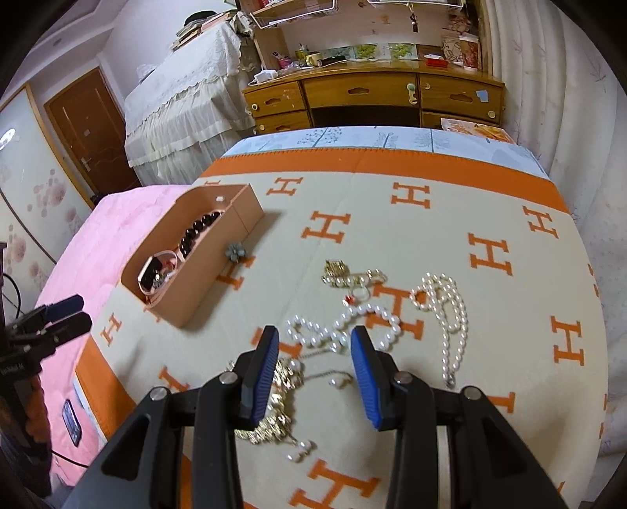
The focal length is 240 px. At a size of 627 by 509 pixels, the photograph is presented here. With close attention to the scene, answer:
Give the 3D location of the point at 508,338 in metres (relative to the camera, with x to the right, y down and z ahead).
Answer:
(0.153, 0.054, 0.137)

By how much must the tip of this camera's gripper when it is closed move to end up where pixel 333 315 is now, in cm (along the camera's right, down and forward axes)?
(1.4, 0.0, 6.2)

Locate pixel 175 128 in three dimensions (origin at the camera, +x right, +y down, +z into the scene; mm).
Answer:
(-886, -902, 1138)

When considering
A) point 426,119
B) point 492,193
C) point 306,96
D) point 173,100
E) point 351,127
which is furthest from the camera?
point 173,100

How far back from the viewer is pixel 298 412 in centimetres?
15.0

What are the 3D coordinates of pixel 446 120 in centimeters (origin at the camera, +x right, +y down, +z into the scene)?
(44.3, -50.2, 59.5)

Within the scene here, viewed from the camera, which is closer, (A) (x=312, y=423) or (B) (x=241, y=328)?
(A) (x=312, y=423)

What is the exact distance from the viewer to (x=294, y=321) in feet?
0.64

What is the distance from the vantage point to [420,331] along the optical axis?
0.17m

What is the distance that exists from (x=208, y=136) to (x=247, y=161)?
1012 mm

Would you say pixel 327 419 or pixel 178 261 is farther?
pixel 178 261

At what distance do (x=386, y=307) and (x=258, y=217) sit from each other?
0.19 metres

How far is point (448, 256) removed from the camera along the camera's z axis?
197 millimetres

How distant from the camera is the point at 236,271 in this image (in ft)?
0.81

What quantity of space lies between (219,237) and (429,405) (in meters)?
0.24

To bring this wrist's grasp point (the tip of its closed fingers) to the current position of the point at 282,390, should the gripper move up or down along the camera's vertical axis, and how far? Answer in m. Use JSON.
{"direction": "down", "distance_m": 0.054}

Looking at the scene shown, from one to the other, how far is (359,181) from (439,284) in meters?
0.18

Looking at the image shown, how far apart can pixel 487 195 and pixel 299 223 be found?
0.24 meters

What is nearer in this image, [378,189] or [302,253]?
[302,253]

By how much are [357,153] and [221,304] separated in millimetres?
294

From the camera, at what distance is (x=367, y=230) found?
0.784 ft

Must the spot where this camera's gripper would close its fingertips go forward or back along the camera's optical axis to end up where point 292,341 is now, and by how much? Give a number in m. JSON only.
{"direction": "forward", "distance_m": 0.057}

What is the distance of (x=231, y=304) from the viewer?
22.3 centimetres

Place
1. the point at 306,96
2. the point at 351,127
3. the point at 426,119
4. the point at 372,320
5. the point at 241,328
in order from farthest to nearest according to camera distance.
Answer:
the point at 306,96 → the point at 426,119 → the point at 351,127 → the point at 241,328 → the point at 372,320

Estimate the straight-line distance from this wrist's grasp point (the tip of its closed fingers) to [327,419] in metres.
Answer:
0.07

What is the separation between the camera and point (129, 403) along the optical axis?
17.4 centimetres

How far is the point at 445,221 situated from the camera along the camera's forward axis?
22.1cm
